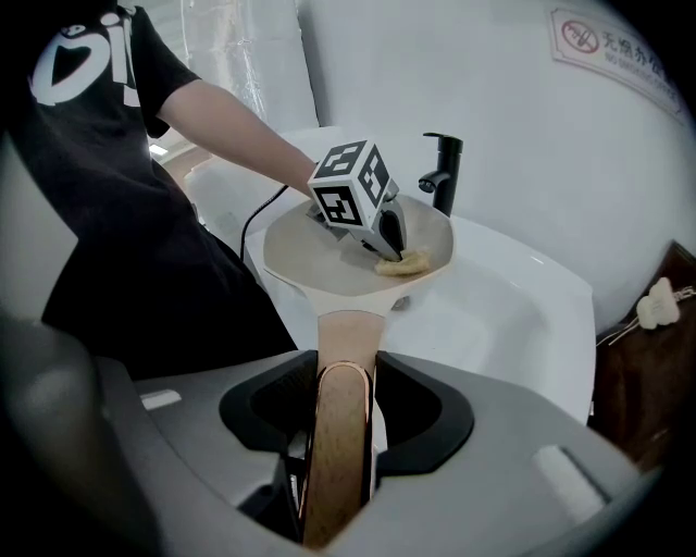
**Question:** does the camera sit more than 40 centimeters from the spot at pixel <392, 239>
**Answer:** No.

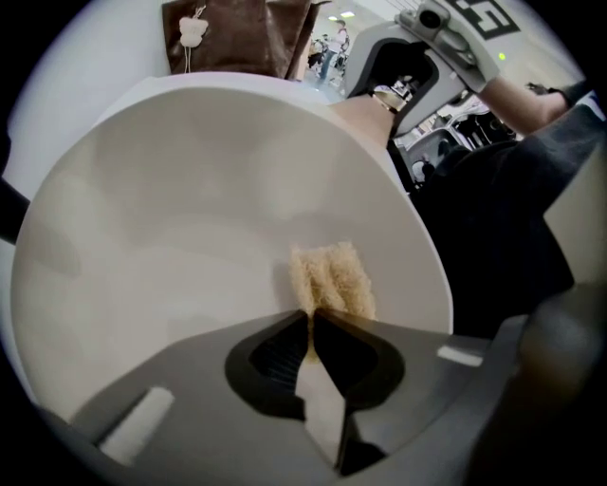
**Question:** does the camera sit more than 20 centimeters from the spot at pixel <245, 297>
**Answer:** No.

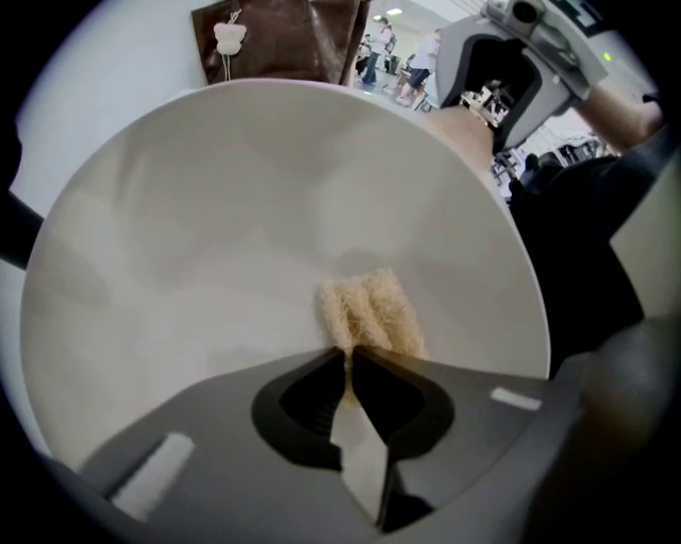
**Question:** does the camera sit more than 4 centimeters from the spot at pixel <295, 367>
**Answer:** Yes.

